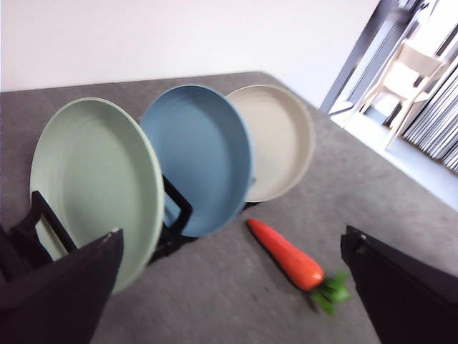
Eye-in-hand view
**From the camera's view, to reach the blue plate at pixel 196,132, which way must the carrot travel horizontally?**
left

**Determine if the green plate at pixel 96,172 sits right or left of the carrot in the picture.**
left

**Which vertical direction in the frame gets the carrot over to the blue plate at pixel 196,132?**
up

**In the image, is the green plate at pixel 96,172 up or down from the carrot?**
up

